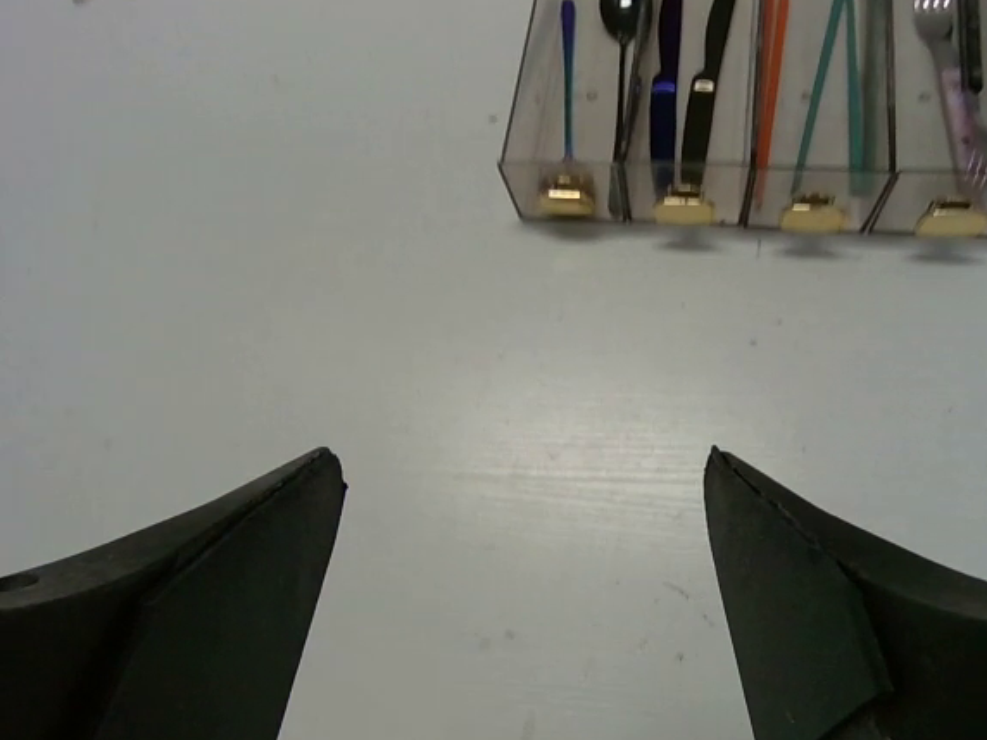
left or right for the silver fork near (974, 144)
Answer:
right
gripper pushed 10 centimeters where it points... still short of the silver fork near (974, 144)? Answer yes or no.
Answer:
yes
